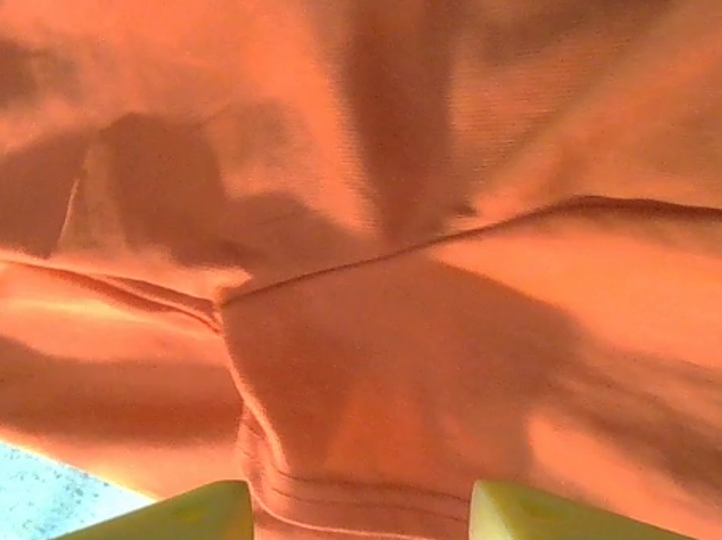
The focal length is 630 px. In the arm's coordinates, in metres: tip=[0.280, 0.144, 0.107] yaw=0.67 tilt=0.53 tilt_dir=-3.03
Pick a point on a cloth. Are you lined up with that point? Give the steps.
Cloth: at (397, 131)
Spot straight below the gripper: (501, 353)
Error right in the image: about -0.027 m
Error up in the image: about 0.059 m
Image right, in the arm's axes = (cos(yaw), sin(yaw)) = (cos(0.67), sin(0.67)) = (0.784, 0.621)
Image up, in the arm's axes = (-sin(yaw), cos(yaw)) = (-0.621, 0.784)
Move = error right * image right + error up * image up = -0.027 * (0.784, 0.621) + 0.059 * (-0.621, 0.784) = (-0.058, 0.029) m
Target = tip + move = (0.280, 0.144) + (-0.058, 0.029) = (0.222, 0.173) m
Distance to move = sqrt((-0.058)^2 + 0.029^2) = 0.065 m
Lined up (within 0.02 m)? 0.065 >= 0.02, so no
